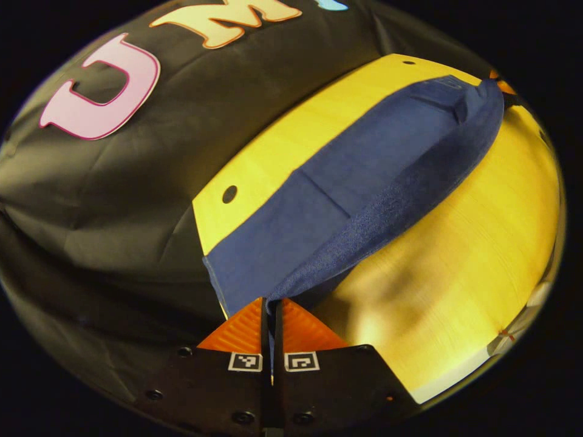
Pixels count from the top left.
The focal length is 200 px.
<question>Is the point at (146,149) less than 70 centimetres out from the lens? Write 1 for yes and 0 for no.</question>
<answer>1</answer>
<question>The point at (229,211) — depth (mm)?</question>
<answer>401 millimetres</answer>
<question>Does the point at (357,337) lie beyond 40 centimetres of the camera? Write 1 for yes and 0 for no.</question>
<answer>0</answer>
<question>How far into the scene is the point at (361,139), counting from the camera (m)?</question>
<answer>0.316 metres</answer>
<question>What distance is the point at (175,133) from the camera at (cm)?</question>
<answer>33.4 centimetres</answer>
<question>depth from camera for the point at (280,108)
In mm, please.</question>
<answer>457 millimetres</answer>
